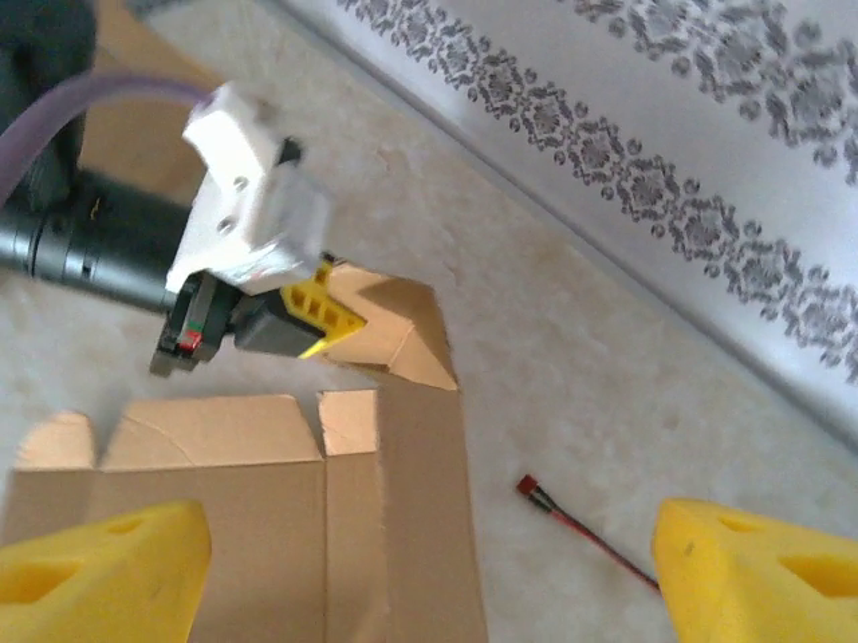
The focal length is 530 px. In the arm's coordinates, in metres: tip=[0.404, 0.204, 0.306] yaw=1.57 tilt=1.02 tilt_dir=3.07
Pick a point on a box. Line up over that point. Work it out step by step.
Box: at (343, 541)
Going straight down, the gripper lands at: (374, 621)
Offset right in the image ≈ -0.023 m
Offset up in the image ≈ 0.049 m
Image right, in the arm's axes = (cos(yaw), sin(yaw)) = (cos(1.57), sin(1.57)) = (0.001, 1.000)
Image up, in the arm's axes = (-sin(yaw), cos(yaw)) = (-1.000, 0.001)
Move = offset right × image right + offset up × image up = -0.023 × (0.001, 1.000) + 0.049 × (-1.000, 0.001) = (-0.049, -0.023) m
Goal = tip + move = (0.404, 0.204) + (-0.049, -0.023) = (0.355, 0.181) m
Distance to move = √((-0.049)² + (-0.023)²) = 0.054 m
Already lined up (within 0.02 m)? 0.054 ≥ 0.02, so no
